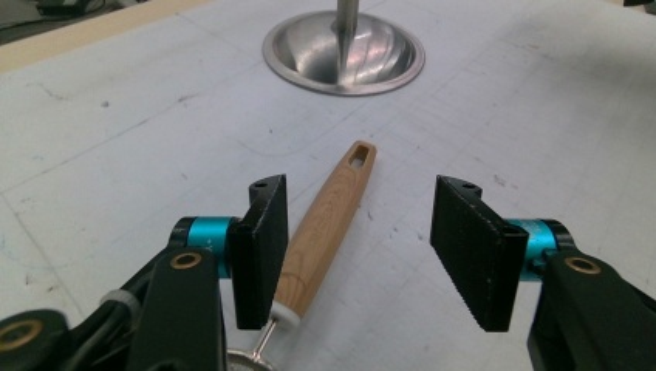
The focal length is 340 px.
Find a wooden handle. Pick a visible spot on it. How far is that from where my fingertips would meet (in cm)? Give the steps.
Where the fingertips would meet: pixel (356, 207), depth ≈ 11.4 cm
Wooden handle: pixel (314, 243), depth ≈ 16.2 cm
Forward = object depth − fingertip depth = 16.2 − 11.4 = 4.8 cm
Right of the fingertips ≈ -1.6 cm
Down from the fingertips ≈ 2.0 cm
Total distance = √(forward² + right² + down²) = √(4.8² + (-1.6)² + 2.0²) = 5.4 cm
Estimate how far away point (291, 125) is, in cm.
24.2
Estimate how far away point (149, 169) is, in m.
0.210
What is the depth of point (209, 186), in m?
0.204
